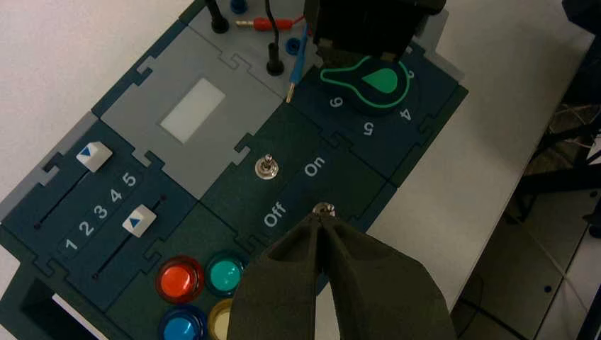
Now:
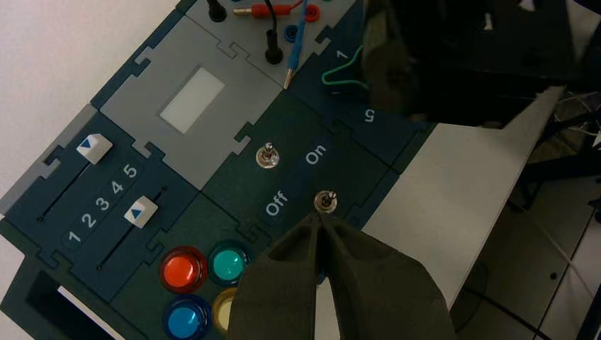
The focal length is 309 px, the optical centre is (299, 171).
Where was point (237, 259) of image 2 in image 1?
[234, 269]
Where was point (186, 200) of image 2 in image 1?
[184, 209]
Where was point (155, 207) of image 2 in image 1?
[154, 216]
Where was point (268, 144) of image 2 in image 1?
[268, 156]
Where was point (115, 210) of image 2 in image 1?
[113, 218]
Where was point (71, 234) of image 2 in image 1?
[68, 242]
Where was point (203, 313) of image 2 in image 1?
[199, 324]
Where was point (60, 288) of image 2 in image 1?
[55, 296]
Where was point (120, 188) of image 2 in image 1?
[119, 196]
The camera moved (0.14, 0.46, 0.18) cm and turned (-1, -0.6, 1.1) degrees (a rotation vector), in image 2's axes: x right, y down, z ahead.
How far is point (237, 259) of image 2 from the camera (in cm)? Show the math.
Same point in image 1: (234, 269)
Lens distortion: small
With the camera's turn undone = (234, 269) rotated by (1, 0.6, -1.1) degrees = (240, 264)
Shift in y = 264 - 259 = 5 px, too small to triangulate
Depth by eye ≈ 21.3 cm
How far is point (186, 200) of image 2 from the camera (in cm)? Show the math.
Same point in image 1: (184, 209)
Lens distortion: small
With the camera's turn undone = (184, 209) rotated by (1, 0.6, -1.1) degrees = (189, 206)
Shift in y = 206 - 200 = 6 px, too small to triangulate
Depth by eye ≈ 22.6 cm
